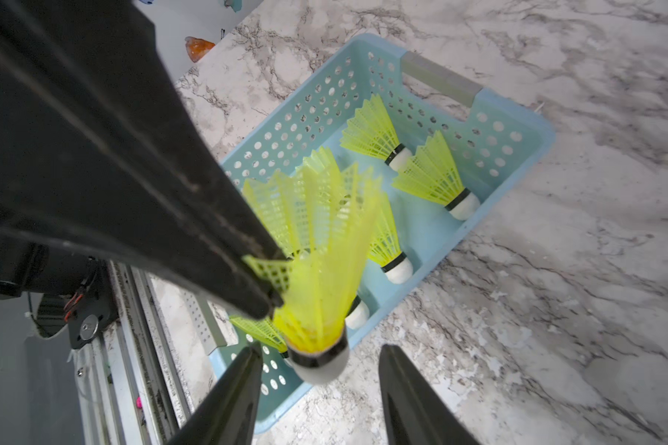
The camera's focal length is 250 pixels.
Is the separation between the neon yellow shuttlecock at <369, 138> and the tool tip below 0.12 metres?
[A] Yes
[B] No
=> [B]
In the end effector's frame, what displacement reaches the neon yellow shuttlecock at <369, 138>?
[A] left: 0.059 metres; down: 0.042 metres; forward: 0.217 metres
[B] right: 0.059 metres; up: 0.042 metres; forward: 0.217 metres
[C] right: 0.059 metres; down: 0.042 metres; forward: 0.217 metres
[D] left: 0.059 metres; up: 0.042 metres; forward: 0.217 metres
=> [B]
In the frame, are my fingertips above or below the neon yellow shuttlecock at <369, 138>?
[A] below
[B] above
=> [A]
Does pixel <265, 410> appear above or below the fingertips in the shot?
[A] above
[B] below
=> [B]
